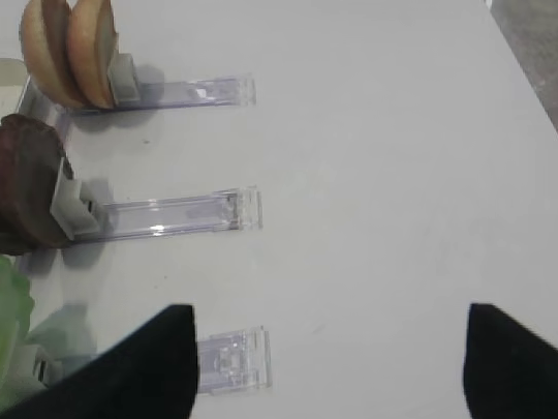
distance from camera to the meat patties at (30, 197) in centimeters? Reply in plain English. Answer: It's about 29.1 centimetres away.
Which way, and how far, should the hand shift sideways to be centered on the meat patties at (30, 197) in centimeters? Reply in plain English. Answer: That's 17.1 centimetres to the left.
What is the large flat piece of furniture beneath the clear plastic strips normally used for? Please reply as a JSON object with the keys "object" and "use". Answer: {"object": "table", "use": "supporting objects placed on its surface"}
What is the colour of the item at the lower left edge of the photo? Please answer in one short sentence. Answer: The item is light green.
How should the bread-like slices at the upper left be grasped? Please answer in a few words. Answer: Gently, without squeezing hard.
